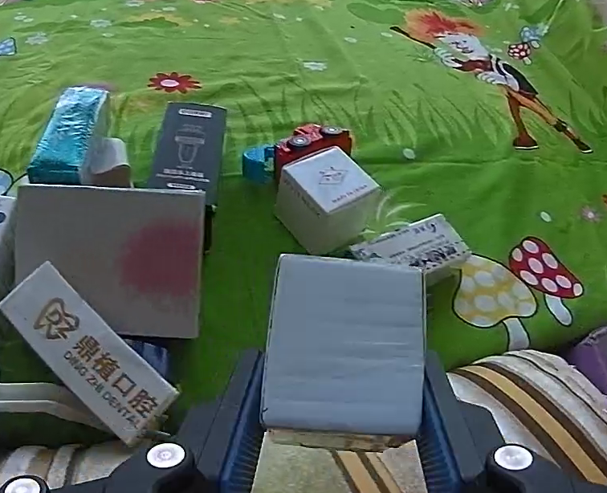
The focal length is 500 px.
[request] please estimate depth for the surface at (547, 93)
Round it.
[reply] I'd say 49 centimetres.
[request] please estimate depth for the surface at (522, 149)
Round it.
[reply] I'd say 40 centimetres.
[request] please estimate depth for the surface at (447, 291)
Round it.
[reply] I'd say 29 centimetres.
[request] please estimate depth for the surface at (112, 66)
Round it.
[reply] I'd say 37 centimetres.
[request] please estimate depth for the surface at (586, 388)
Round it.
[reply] I'd say 22 centimetres.
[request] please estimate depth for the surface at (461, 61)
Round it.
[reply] I'd say 49 centimetres.
